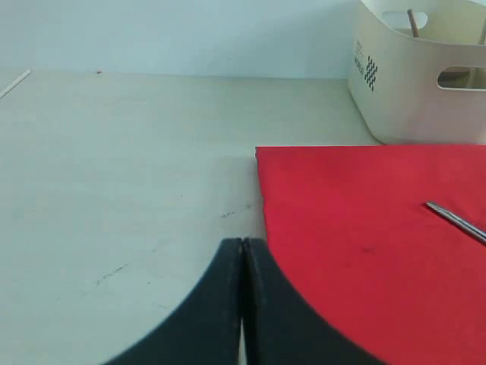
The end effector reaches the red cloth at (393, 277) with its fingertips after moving 125 millimetres right, 125 millimetres down and 161 millimetres forward.
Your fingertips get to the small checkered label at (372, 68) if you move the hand 168 millimetres right, 18 millimetres up and 400 millimetres forward.
